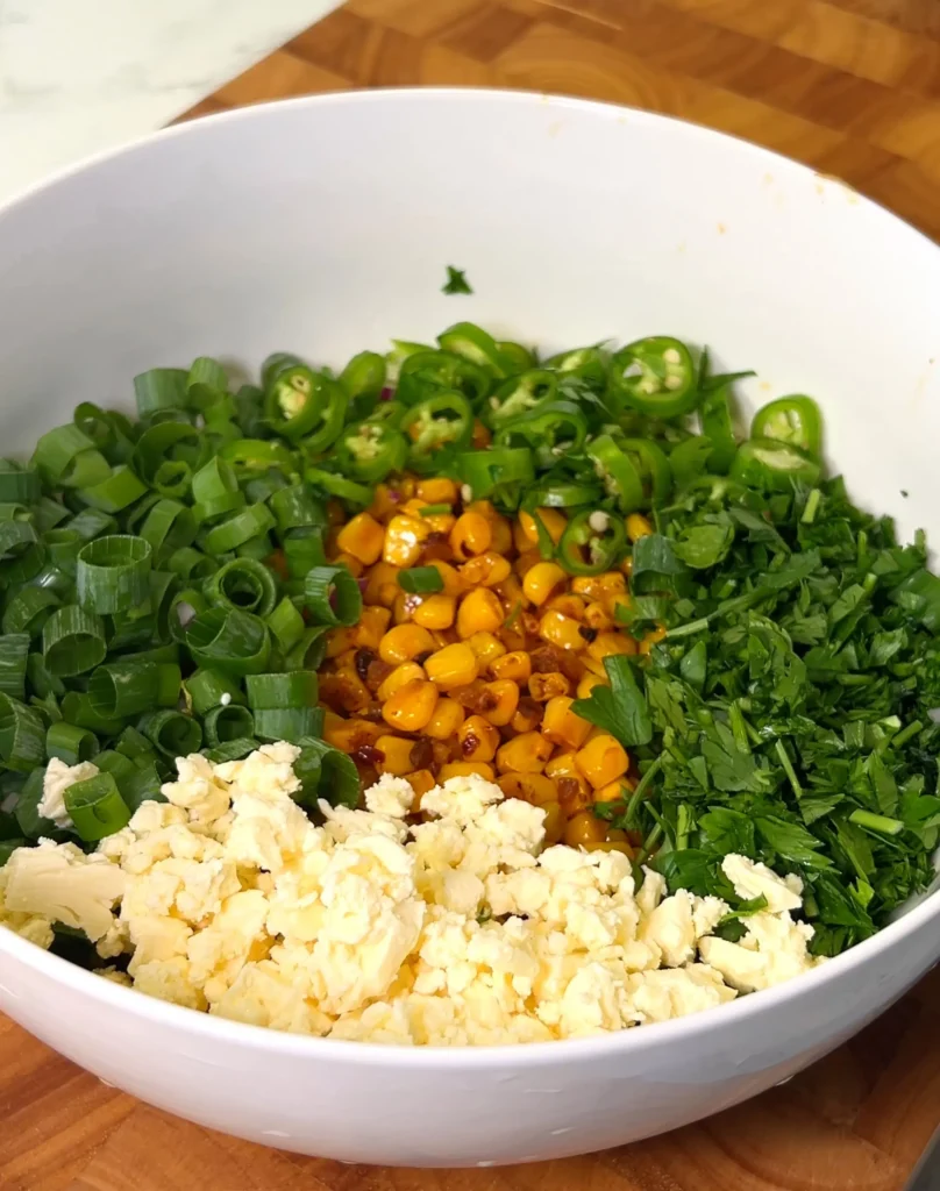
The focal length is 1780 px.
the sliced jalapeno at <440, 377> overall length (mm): 21
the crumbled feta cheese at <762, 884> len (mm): 16
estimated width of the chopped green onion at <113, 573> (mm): 16
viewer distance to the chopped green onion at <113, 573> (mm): 358
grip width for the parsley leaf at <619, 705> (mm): 14
